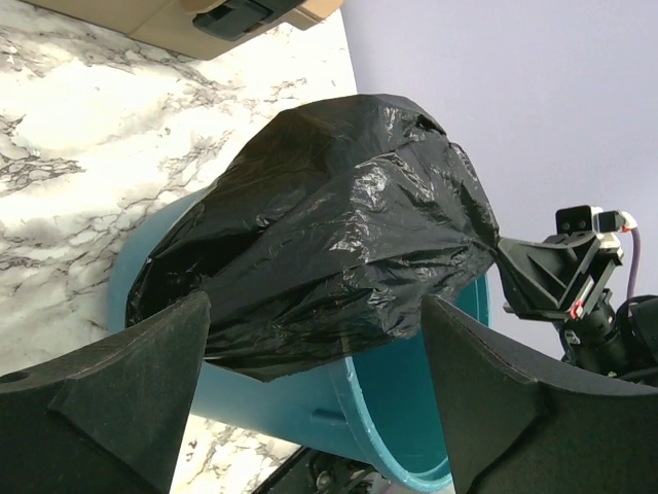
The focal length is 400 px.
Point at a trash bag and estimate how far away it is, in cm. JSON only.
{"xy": [348, 215], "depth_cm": 17.9}
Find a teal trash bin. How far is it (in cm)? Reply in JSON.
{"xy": [364, 407], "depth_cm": 18.1}
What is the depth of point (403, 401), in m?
0.333
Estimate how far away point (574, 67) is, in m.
0.642
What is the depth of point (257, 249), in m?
0.169
